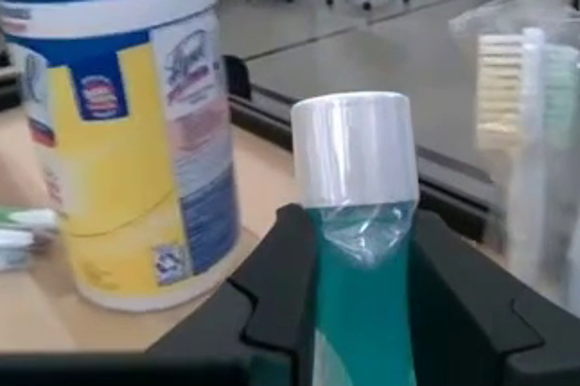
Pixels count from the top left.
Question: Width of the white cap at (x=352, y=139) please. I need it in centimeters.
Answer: 2.1

